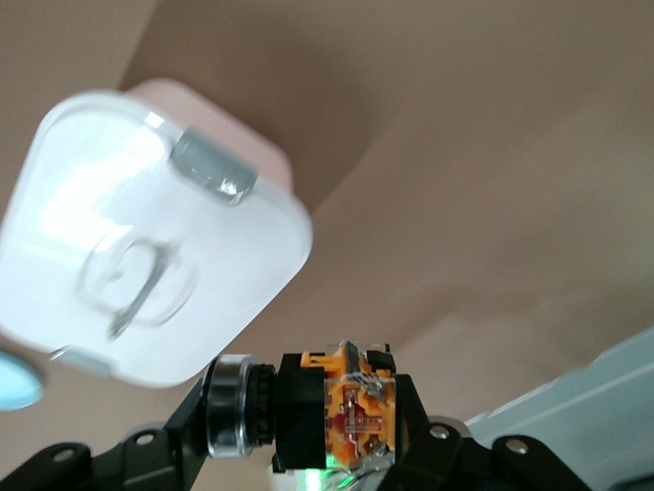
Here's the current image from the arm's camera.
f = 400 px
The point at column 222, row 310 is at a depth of 41.7 centimetres.
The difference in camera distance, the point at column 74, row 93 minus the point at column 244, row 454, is 29.0 centimetres.
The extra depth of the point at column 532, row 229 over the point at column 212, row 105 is 12.7 centimetres.
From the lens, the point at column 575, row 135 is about 46.3 centimetres away.
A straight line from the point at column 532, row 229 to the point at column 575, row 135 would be 13.8 centimetres long.
